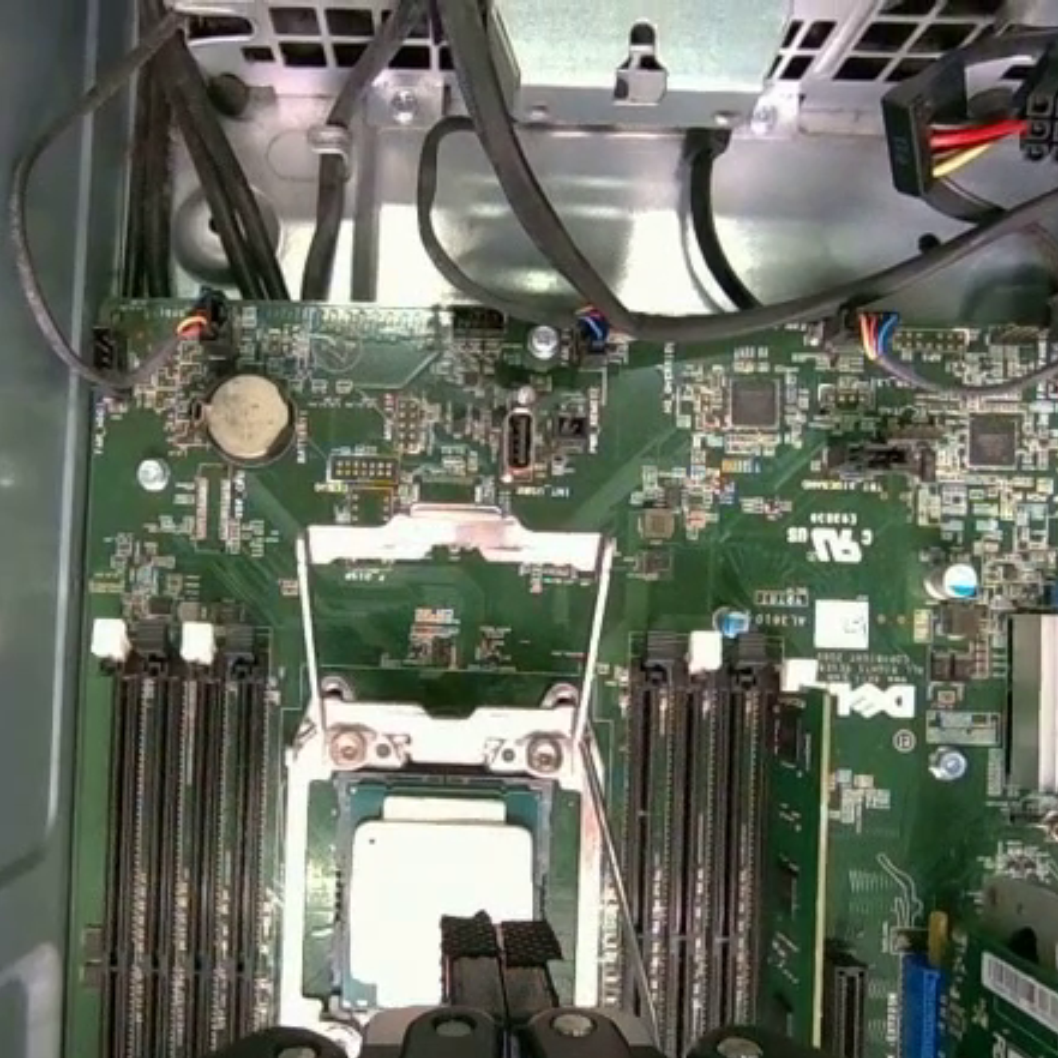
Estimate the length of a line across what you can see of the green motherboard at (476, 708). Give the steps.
Actual size ≈ 22.5 cm
Endpoints: (82, 708), (1016, 708)
Size in pixels = 1016 − 82 = 934 px
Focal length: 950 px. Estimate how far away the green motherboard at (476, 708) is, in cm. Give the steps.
Depth = focal length × actual size / size in pixels = 950 × 22.5 / 934 = 22.9 cm
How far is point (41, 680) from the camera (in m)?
0.219
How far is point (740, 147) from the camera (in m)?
0.247
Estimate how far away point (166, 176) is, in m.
0.250
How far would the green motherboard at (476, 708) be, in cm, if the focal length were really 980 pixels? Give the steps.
Depth = focal length × actual size / size in pixels = 980 × 22.5 / 934 = 23.6 cm
